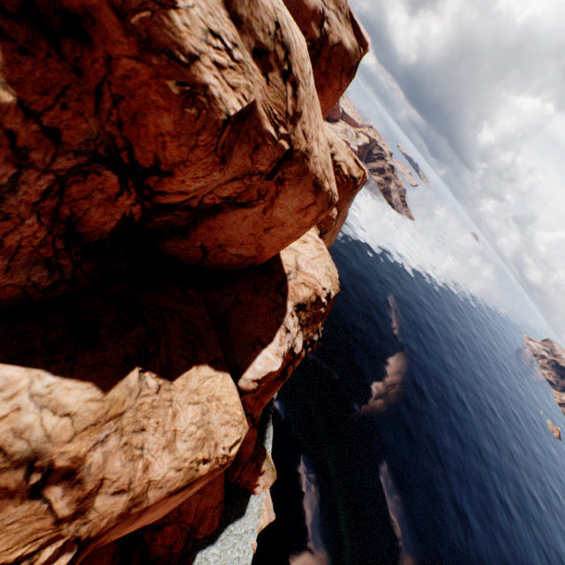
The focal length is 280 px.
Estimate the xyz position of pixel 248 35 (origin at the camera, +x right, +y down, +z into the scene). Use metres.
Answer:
(-1.20, -8.74, 10.01)

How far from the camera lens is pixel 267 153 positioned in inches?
446

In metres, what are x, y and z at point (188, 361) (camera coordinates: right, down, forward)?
(-4.26, 3.58, 12.79)

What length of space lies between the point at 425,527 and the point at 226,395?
44.1 metres

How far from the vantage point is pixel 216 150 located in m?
9.84

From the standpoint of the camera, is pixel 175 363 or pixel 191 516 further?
pixel 191 516

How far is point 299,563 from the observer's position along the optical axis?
87.4ft

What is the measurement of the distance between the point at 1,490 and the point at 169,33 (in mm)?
12375

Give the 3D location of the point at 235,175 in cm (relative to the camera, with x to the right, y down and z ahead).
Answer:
(-189, -429, 1129)

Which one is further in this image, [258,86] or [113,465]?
[258,86]

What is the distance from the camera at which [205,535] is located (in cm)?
2112

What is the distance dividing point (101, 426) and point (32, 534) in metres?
2.73

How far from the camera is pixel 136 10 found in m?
7.08

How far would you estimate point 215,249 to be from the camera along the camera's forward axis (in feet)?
55.4

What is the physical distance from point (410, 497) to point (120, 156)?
173ft

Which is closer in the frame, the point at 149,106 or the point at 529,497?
the point at 149,106

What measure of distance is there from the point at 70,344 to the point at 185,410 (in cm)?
539

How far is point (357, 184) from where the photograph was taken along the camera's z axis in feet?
126

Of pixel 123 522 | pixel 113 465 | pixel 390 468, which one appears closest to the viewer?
pixel 113 465

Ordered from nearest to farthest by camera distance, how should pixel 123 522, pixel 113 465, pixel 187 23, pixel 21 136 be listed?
pixel 21 136, pixel 187 23, pixel 113 465, pixel 123 522

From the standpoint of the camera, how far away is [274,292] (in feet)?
69.7

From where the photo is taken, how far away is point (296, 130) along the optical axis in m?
12.9

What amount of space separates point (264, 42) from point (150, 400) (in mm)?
13967
